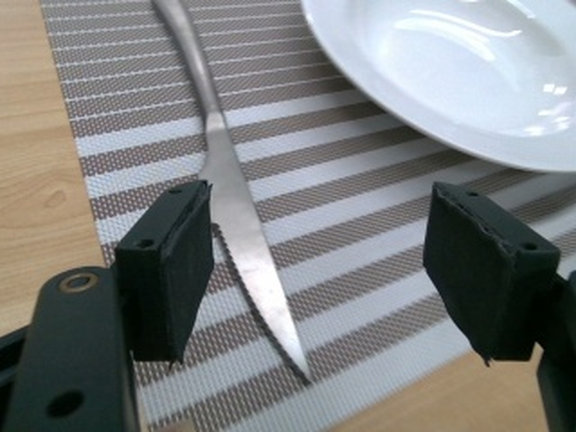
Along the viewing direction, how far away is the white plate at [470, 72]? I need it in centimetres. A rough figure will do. 25 centimetres
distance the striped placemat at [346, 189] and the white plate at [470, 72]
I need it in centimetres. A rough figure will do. 14 centimetres
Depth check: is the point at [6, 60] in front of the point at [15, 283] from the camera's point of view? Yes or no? no
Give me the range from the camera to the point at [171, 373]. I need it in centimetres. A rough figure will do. 13 centimetres
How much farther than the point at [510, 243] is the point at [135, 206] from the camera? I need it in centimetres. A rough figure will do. 9 centimetres
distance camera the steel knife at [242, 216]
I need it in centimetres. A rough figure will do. 17 centimetres
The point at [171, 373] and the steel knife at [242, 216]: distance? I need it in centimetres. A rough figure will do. 7 centimetres
